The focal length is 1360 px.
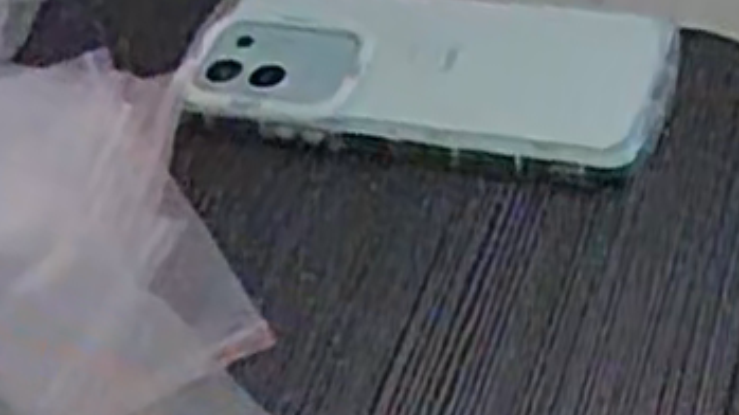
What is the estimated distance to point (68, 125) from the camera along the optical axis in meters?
0.474

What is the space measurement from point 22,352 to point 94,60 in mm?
128

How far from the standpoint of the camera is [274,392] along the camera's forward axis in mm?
398

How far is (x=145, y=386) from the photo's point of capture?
0.397 metres

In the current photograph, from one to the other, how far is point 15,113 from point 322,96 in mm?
111

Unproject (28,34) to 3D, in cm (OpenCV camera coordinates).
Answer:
(-12.7, -6.4, 51.5)

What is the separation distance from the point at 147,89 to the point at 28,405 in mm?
127

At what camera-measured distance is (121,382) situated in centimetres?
40.1

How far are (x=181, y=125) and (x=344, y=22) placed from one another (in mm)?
71

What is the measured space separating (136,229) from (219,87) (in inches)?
2.59

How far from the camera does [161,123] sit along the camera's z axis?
46.0cm

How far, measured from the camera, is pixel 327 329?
419mm

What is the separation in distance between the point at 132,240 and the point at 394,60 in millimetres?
108

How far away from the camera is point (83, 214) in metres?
0.445

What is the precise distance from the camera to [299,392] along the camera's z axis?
1.315 ft

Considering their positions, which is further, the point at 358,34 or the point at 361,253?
the point at 358,34

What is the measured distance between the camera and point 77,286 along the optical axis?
428 millimetres

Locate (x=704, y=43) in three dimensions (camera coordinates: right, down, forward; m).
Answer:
(0.114, -0.056, 0.468)

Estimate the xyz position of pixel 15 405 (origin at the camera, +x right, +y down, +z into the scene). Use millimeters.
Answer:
(-105, 59, 402)

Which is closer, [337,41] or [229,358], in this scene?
[229,358]
